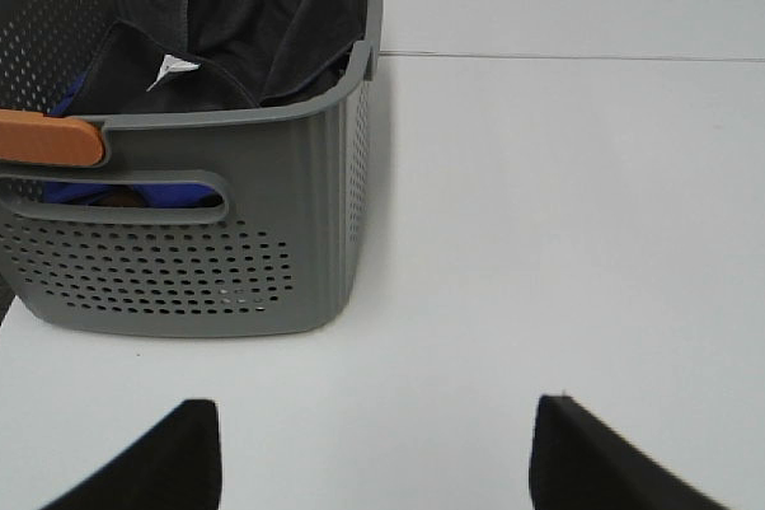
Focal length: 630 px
orange handle pixel - [34, 134]
pixel of the grey perforated basket - [201, 255]
